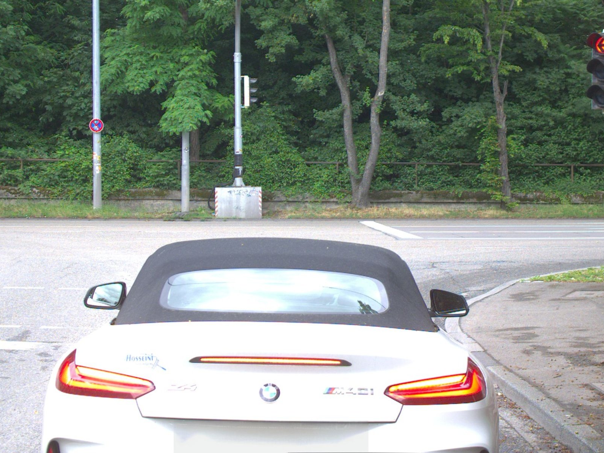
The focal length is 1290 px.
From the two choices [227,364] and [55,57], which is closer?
[227,364]

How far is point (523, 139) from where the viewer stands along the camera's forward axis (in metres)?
40.3

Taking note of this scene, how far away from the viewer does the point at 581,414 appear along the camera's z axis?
8567mm

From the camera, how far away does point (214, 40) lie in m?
41.5

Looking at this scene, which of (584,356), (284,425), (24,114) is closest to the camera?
(284,425)

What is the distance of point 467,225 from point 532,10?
29.3 feet

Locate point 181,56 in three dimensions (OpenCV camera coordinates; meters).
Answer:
(-3.84, -5.38, 41.07)

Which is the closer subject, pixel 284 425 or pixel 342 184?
pixel 284 425

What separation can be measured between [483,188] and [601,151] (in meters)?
3.92

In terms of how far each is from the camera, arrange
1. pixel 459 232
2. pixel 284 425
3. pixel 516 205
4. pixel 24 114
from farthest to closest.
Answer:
pixel 24 114
pixel 516 205
pixel 459 232
pixel 284 425

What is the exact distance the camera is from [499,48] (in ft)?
131

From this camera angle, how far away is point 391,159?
41288mm

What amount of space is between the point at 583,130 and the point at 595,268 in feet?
66.9

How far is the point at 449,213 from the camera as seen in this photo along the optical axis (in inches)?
1561

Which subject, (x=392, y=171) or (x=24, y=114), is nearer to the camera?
(x=392, y=171)

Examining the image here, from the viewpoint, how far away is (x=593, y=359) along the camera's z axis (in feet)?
37.3

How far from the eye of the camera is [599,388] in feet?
32.3

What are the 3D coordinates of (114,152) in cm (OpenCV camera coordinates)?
(-595, -232, 4100)

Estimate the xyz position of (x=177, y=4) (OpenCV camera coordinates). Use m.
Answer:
(-4.00, -7.08, 41.47)

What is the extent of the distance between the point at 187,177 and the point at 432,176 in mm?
7811

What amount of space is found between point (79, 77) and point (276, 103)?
6.82m

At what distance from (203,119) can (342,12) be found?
5.34 metres

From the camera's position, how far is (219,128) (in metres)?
43.8
